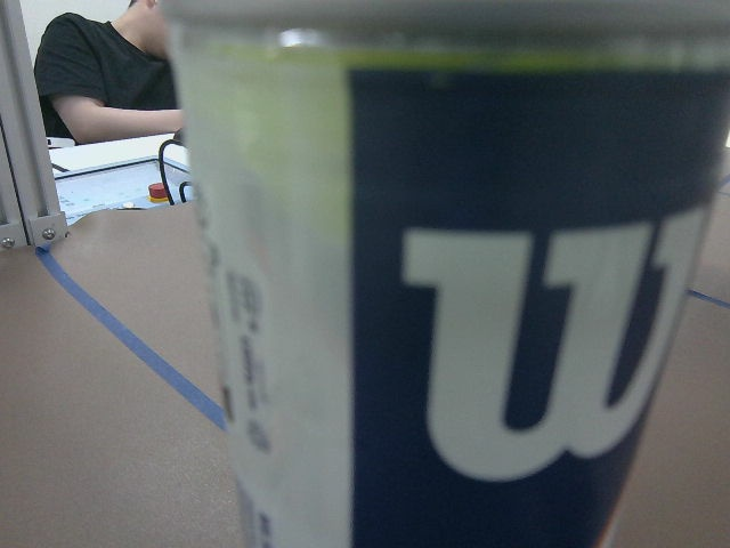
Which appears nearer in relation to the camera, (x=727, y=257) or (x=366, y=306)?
(x=366, y=306)

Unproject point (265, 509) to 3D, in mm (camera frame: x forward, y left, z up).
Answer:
(126, 24, -55)

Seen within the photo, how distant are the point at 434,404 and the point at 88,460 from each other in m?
0.24

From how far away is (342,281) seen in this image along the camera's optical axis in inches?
3.61

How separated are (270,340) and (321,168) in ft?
0.12

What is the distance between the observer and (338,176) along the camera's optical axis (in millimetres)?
90

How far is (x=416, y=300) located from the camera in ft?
0.29

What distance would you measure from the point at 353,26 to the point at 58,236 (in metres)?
0.47

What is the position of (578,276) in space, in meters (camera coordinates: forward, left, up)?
(0.100, -0.040, 0.000)

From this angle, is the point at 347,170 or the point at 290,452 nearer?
the point at 347,170

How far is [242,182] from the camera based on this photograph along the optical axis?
0.343 feet

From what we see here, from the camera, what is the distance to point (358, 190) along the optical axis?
8.8 cm

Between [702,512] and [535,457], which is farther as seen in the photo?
[702,512]

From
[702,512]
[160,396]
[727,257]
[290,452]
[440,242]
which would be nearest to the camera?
[440,242]

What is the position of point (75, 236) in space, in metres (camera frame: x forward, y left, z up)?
(0.486, 0.266, 0.036)

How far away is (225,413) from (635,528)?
0.22 meters

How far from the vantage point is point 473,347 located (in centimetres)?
9.1

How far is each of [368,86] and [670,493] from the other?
282 mm

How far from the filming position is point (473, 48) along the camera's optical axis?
0.09 m

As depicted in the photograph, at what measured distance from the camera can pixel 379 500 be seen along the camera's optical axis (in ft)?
0.32

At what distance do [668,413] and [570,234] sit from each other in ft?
0.96

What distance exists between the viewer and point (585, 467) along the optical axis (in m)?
0.11

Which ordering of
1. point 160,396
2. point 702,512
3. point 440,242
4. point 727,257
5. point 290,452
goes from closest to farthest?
point 440,242, point 290,452, point 702,512, point 160,396, point 727,257
